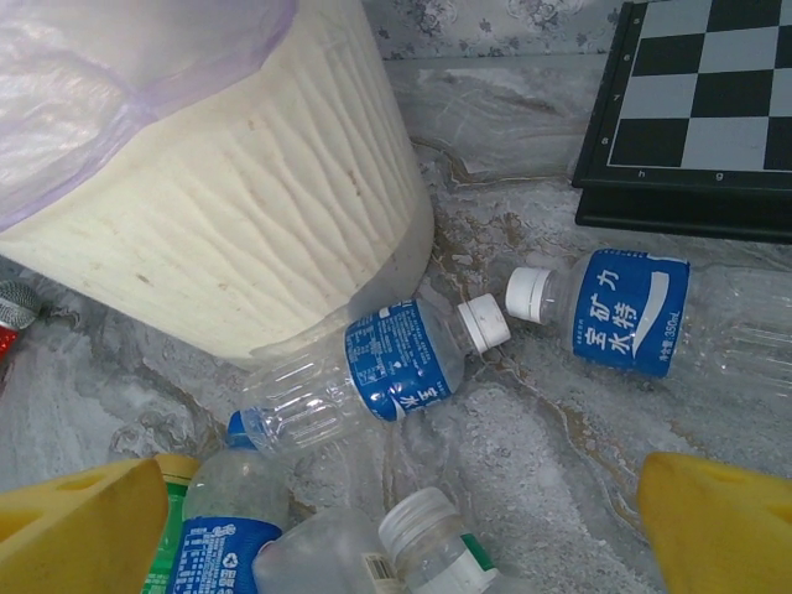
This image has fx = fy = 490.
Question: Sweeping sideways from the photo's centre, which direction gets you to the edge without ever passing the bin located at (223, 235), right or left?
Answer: right

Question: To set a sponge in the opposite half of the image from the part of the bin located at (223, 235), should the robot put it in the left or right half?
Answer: right

